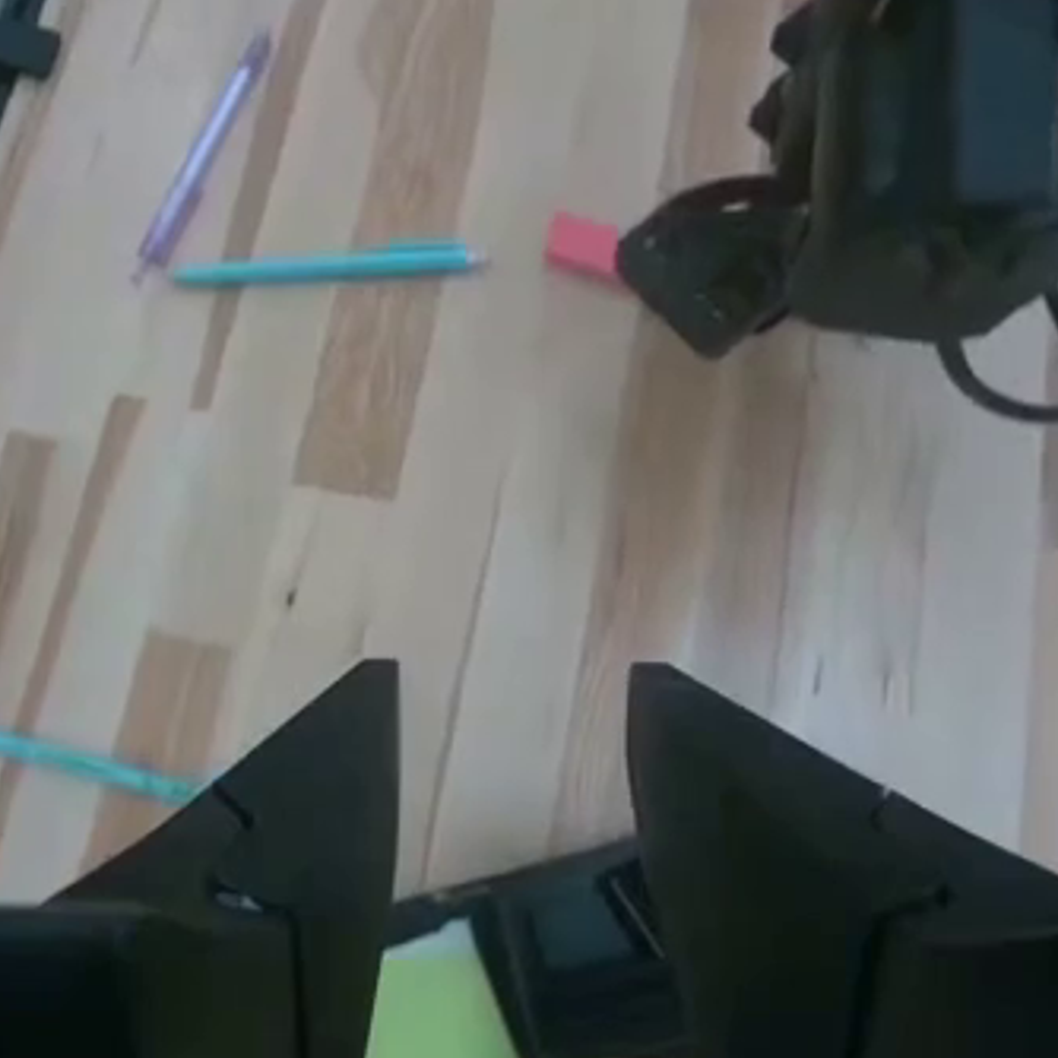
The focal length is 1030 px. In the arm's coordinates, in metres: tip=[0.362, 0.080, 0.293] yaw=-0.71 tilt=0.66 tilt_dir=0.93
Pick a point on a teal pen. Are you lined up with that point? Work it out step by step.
Teal pen: at (109, 771)
Going straight down, the gripper lands at: (488, 800)
Error right in the image ≈ -0.151 m
Error up in the image ≈ 0.011 m
Image right, in the arm's axes = (cos(yaw), sin(yaw)) = (cos(-0.71), sin(-0.71)) = (0.758, -0.652)
Image up, in the arm's axes = (-sin(yaw), cos(yaw)) = (0.652, 0.758)
Move = error right × image right + error up × image up = -0.151 × (0.758, -0.652) + 0.011 × (0.652, 0.758) = (-0.107, 0.107) m
Goal = tip + move = (0.362, 0.080) + (-0.107, 0.107) = (0.255, 0.187) m
Length of the move = √((-0.107)² + 0.107²) = 0.151 m
Lined up (within 0.02 m)? 0.151 ≥ 0.02, so no
